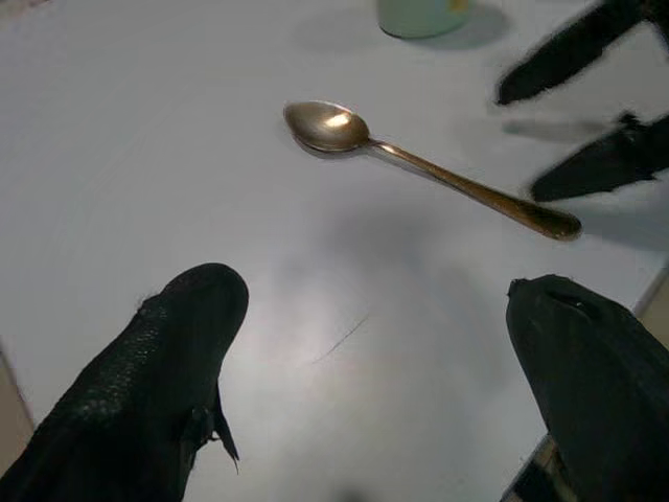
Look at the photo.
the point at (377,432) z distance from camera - 16 cm
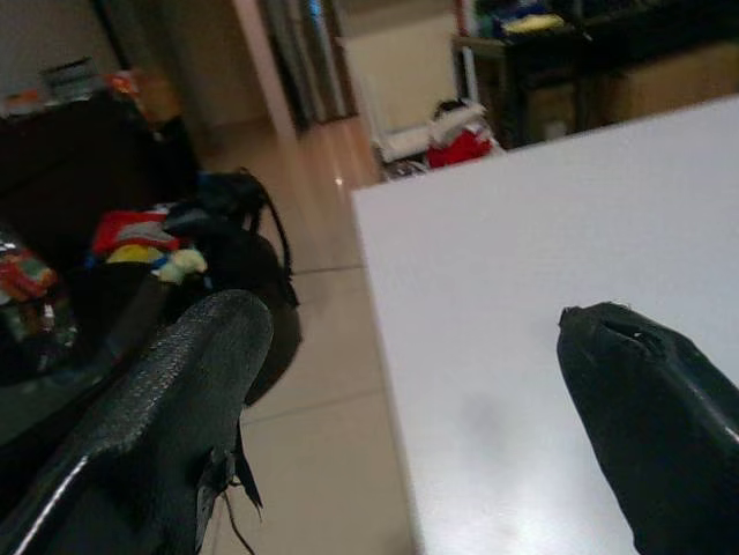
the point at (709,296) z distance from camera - 31 cm
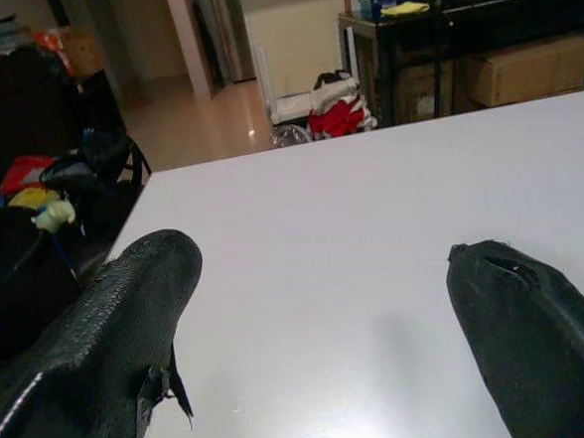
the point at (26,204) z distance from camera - 127 cm
